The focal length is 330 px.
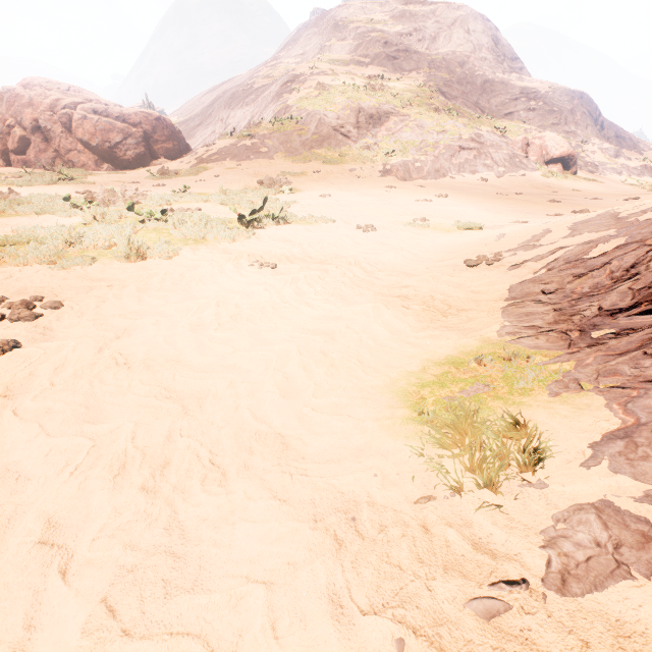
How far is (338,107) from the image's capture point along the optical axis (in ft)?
75.0

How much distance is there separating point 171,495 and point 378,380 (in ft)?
5.01

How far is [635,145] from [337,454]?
6819 cm

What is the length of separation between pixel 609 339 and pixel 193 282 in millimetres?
4349

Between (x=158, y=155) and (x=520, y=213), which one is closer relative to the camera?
(x=520, y=213)

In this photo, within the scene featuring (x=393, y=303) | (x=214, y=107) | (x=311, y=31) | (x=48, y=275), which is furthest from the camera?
(x=311, y=31)

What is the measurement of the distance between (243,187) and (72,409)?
525 inches

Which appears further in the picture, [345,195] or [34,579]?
[345,195]

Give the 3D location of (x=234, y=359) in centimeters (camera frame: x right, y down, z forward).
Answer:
(-79, 29, 282)

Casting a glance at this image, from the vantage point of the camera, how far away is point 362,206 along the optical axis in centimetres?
1117

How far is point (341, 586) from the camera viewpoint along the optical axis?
3.90 feet

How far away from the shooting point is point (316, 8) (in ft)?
241

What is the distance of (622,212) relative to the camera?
4.90 metres

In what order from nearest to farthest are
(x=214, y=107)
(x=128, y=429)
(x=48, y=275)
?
(x=128, y=429) → (x=48, y=275) → (x=214, y=107)

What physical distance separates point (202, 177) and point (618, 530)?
19232 millimetres

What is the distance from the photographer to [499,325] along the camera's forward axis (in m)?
2.98

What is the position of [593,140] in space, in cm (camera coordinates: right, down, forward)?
(3089, -2148, 3766)

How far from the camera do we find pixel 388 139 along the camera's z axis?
869 inches

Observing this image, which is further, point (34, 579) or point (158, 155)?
point (158, 155)

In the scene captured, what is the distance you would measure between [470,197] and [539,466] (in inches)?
610

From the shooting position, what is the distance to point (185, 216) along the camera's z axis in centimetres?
799

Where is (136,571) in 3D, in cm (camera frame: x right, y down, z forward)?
(-79, 102, 136)

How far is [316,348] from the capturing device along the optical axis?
3035mm
